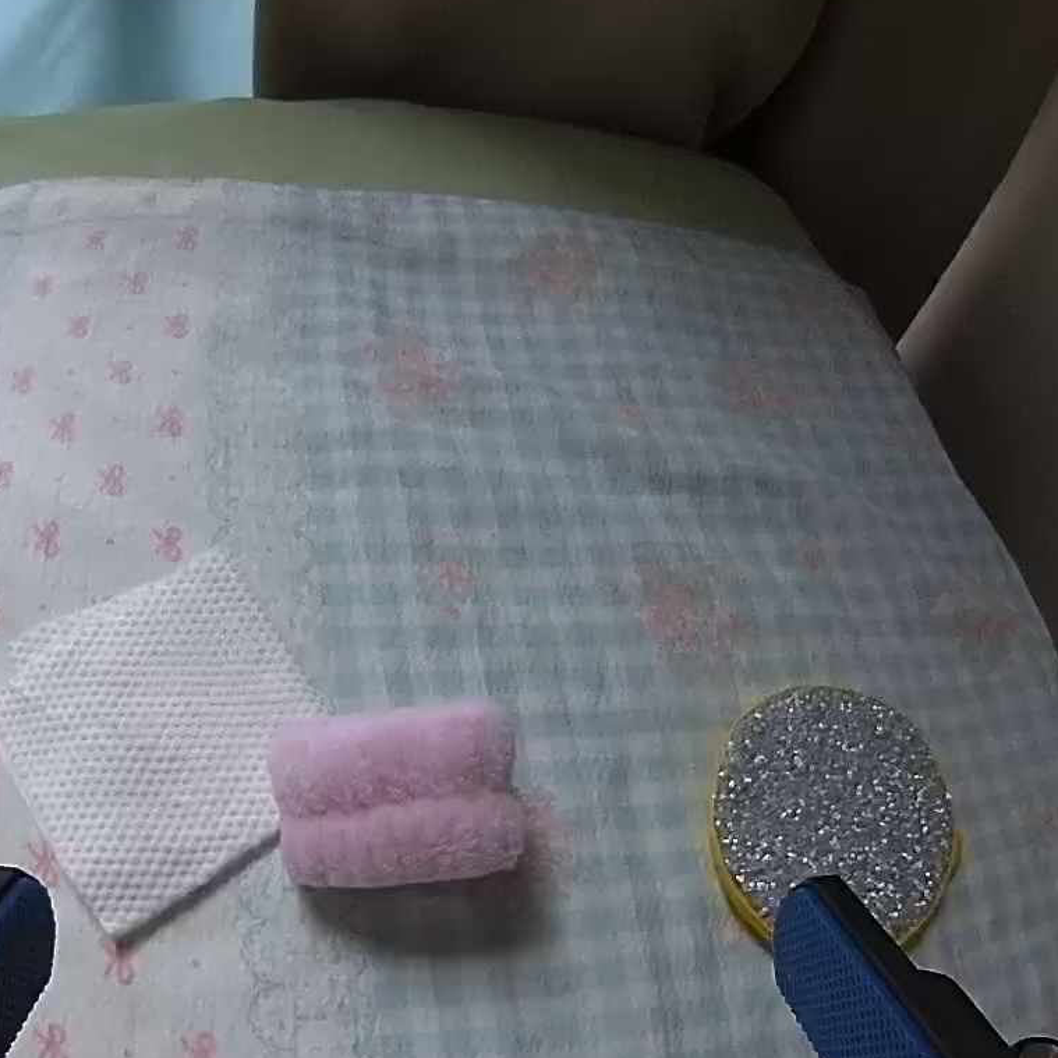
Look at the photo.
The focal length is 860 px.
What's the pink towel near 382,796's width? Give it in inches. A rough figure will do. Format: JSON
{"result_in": 3}
